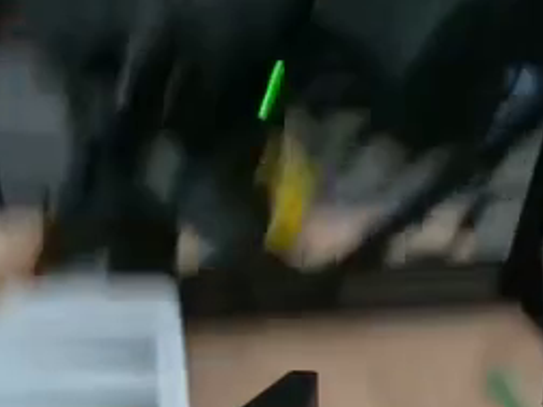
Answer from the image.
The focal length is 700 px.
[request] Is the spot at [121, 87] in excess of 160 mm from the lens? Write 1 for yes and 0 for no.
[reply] 1
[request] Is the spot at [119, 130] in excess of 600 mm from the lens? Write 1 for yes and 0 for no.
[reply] 0
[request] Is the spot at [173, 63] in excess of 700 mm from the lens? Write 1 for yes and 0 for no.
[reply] 0
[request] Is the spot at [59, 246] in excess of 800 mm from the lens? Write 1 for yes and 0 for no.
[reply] 0
